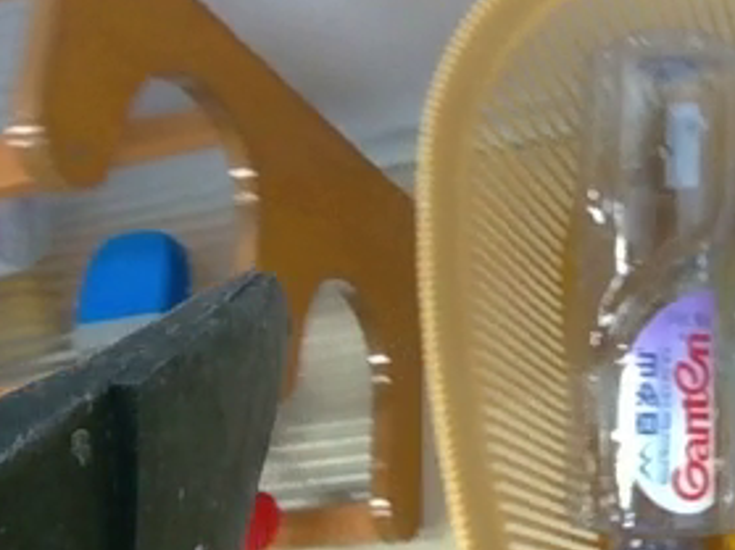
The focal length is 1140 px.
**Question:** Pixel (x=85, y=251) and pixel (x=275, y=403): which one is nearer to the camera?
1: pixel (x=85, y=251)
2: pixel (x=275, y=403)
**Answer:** 2: pixel (x=275, y=403)

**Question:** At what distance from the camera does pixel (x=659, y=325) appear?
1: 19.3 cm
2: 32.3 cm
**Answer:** 2: 32.3 cm

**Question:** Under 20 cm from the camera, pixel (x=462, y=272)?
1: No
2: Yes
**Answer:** 1: No

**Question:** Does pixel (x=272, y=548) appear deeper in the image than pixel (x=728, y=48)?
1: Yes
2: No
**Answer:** 1: Yes

